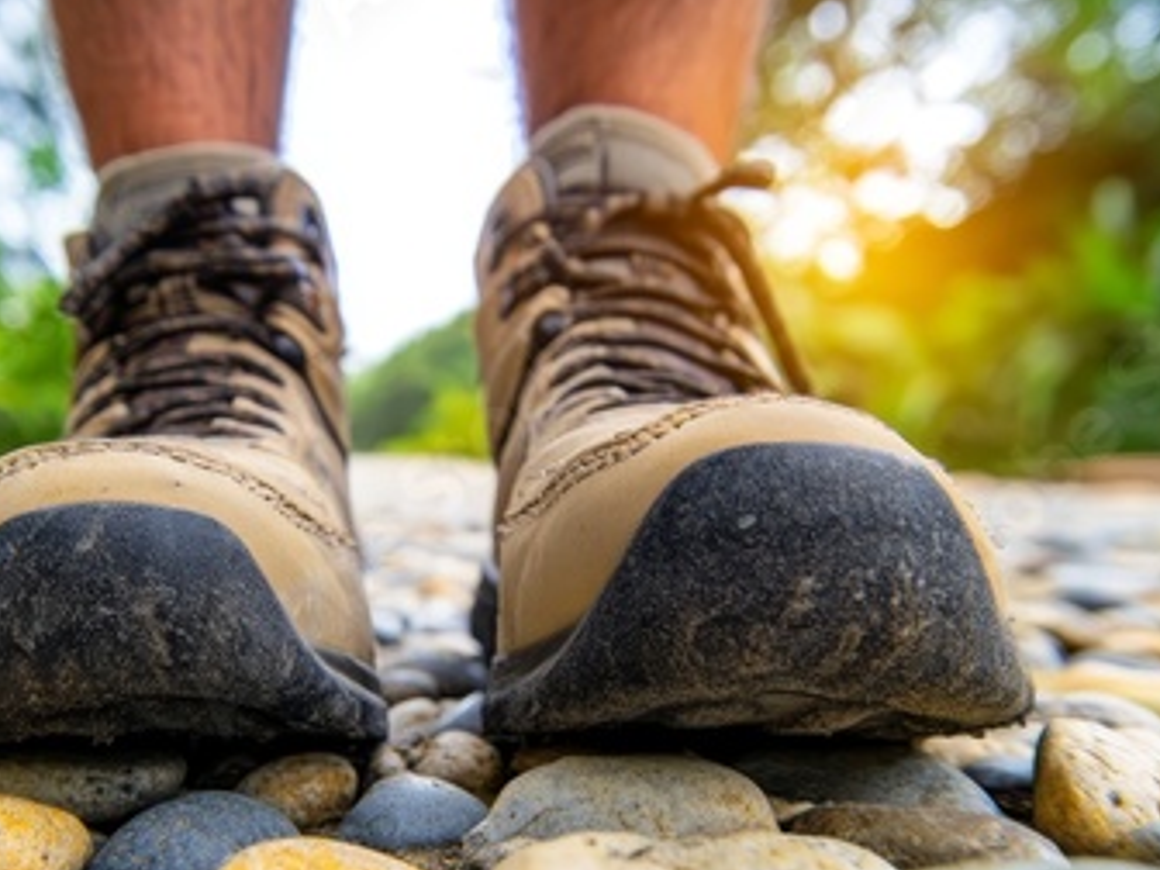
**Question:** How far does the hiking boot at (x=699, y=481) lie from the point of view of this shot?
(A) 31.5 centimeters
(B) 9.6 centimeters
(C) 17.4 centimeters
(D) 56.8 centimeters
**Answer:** A

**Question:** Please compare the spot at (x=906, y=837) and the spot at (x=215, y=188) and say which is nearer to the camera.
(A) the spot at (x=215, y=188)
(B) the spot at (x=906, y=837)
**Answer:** B

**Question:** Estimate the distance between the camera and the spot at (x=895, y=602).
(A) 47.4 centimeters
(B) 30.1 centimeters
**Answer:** B

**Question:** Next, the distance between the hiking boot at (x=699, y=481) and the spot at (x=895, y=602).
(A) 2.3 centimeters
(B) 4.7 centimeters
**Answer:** B

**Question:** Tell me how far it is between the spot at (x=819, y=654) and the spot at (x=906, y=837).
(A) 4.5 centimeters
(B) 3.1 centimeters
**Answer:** A

